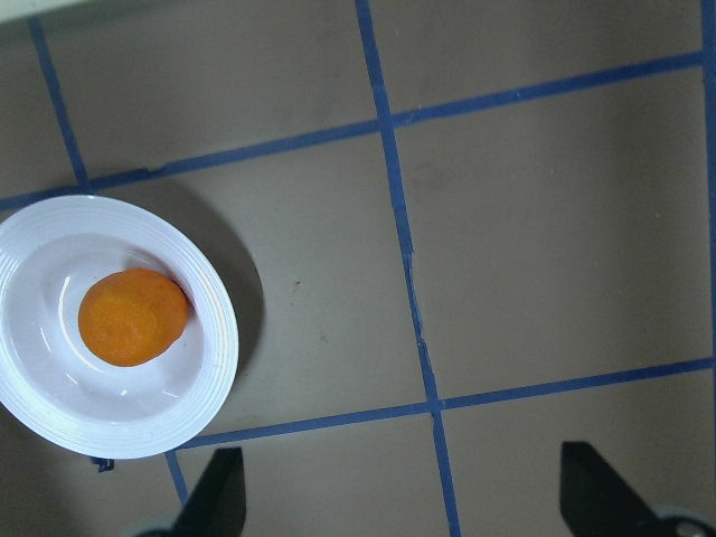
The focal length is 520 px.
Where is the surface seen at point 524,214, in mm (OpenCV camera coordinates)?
(125, -40, 407)

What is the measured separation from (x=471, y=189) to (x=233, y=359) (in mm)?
232

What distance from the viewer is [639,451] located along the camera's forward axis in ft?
1.49

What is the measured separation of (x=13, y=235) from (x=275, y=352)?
0.730 feet

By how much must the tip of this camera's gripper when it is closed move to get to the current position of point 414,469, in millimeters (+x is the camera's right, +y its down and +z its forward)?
(34, 125, 308)

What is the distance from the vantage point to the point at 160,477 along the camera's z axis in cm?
48.2

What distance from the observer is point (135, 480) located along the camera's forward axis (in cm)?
48.4

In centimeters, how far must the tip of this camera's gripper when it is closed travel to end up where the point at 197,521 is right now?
6.8

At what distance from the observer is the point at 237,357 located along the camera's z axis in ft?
1.47

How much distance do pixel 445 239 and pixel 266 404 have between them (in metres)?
0.21

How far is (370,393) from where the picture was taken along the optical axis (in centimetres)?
45.0

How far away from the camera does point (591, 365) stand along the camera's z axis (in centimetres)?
43.5

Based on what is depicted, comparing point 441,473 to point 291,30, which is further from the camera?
point 441,473

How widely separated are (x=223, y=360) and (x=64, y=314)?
14.7cm

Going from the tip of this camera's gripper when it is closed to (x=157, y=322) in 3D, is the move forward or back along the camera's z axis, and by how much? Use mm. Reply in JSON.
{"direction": "forward", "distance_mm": 213}

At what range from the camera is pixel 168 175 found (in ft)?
1.35

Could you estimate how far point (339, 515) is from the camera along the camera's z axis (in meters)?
0.48

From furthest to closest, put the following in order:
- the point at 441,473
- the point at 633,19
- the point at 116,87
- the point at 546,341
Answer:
the point at 441,473 → the point at 546,341 → the point at 116,87 → the point at 633,19

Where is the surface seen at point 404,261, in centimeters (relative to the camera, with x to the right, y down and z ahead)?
(3.2, -0.3, 42.0)

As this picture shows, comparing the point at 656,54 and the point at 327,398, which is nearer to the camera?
the point at 656,54

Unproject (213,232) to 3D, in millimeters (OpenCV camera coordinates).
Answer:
(-123, -27, 421)

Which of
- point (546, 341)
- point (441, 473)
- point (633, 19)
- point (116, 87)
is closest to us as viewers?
point (633, 19)

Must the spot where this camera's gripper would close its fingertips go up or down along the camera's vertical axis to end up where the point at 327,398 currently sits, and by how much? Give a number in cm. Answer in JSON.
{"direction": "down", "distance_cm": 5.7}

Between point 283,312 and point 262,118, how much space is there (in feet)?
0.52

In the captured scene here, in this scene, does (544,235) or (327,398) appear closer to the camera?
(544,235)

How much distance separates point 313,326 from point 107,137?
22.2 cm

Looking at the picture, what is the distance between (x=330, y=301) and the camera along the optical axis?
0.43 m
